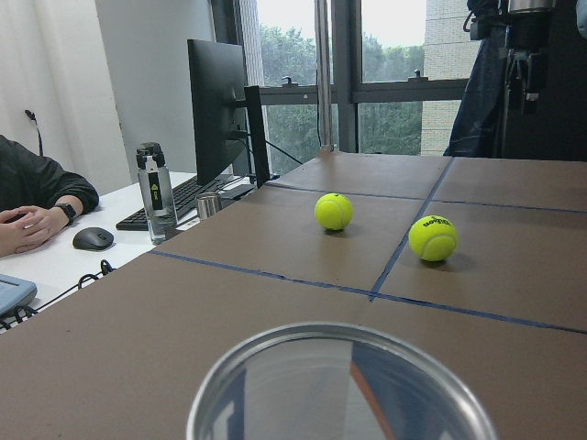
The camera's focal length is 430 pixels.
Prompt: Depth estimate for the point at column 414, row 323, please.
Response: That's 497 mm.

Prompt: How far away from the viewer does the point at column 513, row 173 sit?
Response: I'd say 1033 mm.

Prompt: Can you tell me whether the point at column 104, row 394 or the point at column 93, row 96 is closer to the camera?
Response: The nearer one is the point at column 104, row 394.

Prompt: How far does the camera sit from the point at column 538, row 382?
Response: It's roughly 394 mm from the lens.

Prompt: Estimate how far from the lens the point at column 191, row 401 is.
Response: It's roughly 405 mm from the lens.

Prompt: What depth would a depth sensor at the camera report for the point at column 514, row 377?
Response: It's about 404 mm away.

Prompt: Using depth, how far is the point at column 191, row 401 from the point at column 514, row 377?
Response: Around 307 mm.

